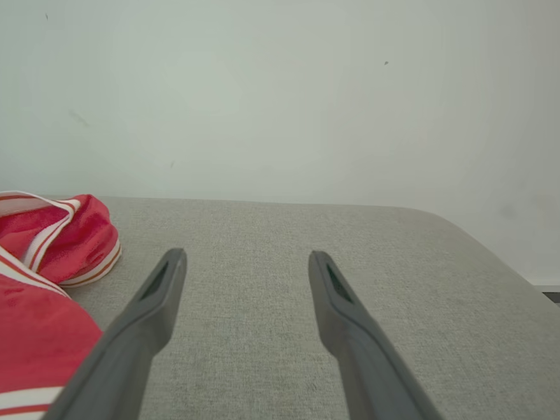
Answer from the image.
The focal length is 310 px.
Of the two, the point at 538,313 and the point at 193,287, the farther is the point at 538,313.
Comparing how far the point at 450,131 and the point at 543,340 are from the camera, the farther is the point at 450,131.
Of the point at 191,148 and the point at 295,368, the shallower in depth is the point at 295,368.
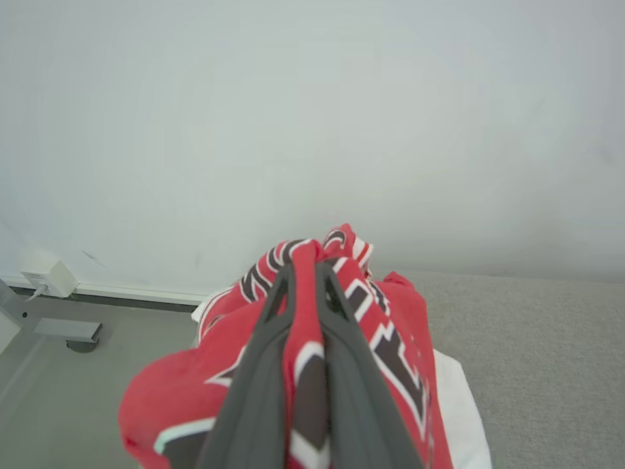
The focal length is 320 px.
Of the two, the point at 12,161 and the point at 68,34, the farther is the point at 12,161.
Comparing how far the point at 204,161 and the point at 558,327 are from the camera, the farther is the point at 204,161.
Of the point at 124,72 and the point at 382,238, the shallower in depth is the point at 124,72.
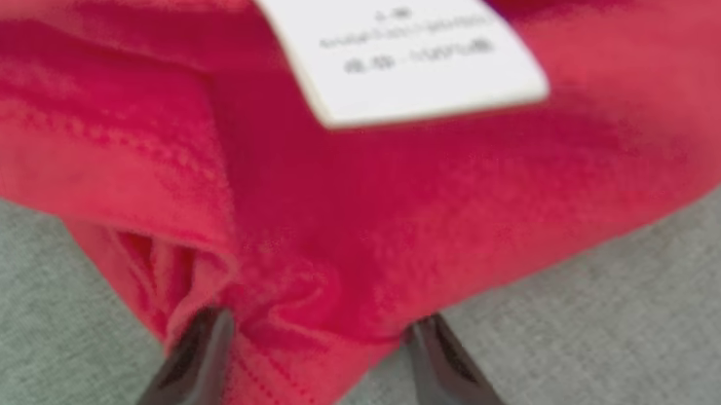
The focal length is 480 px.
Of the point at 667,261 and the point at 289,299, the shallower in depth is the point at 289,299.
